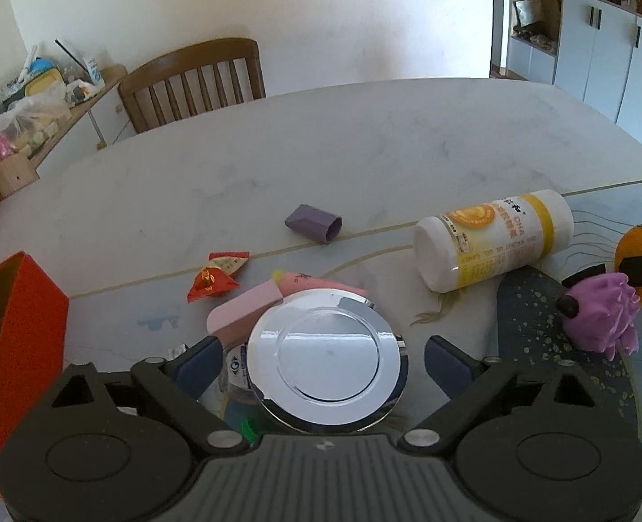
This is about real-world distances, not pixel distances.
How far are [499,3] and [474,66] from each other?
1.921m

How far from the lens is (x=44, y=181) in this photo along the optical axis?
42.4 cm

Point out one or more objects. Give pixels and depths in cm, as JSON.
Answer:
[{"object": "wooden chair", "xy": [190, 59], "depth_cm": 81.3}, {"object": "shiny silver lid", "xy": [327, 360], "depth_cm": 14.4}, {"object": "red candy wrapper", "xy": [215, 274], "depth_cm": 20.4}, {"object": "small purple cap", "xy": [314, 222], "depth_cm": 23.3}, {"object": "marble table", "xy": [327, 148], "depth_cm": 31.9}, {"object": "pink case", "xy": [241, 305], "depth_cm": 16.2}]

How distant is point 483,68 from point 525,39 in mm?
1712

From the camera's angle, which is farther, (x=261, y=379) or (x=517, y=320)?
(x=517, y=320)

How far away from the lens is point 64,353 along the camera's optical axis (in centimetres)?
19.9

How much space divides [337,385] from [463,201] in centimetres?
18.4

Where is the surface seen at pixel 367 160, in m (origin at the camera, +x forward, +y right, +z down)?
(0.299, 0.042, -0.093)

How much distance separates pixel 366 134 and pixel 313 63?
2.694 feet

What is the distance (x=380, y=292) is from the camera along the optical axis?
0.204 meters

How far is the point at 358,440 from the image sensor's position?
5.9cm

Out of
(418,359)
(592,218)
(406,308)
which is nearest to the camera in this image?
(418,359)

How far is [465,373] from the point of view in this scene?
98 millimetres

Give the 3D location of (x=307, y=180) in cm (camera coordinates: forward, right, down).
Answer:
(28.9, -1.2, -7.0)

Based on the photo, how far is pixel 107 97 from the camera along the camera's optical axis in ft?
2.395

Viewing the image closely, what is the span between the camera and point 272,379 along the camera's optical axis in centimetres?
13.8

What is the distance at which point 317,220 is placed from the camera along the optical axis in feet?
0.764

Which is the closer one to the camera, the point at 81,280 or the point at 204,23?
the point at 81,280
